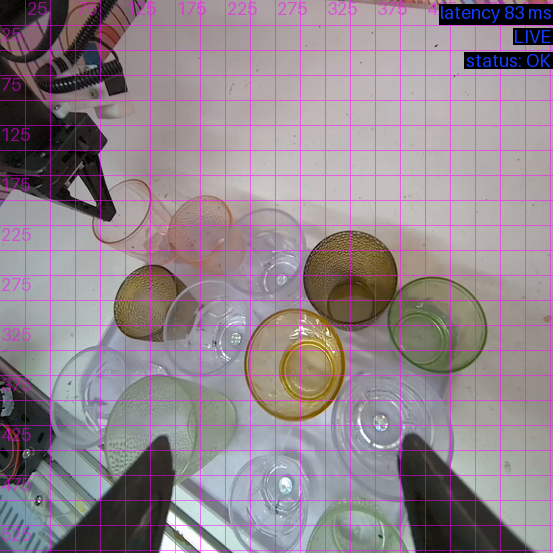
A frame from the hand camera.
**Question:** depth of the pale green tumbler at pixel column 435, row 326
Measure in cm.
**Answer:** 31.6 centimeters

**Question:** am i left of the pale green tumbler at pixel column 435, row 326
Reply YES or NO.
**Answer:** YES

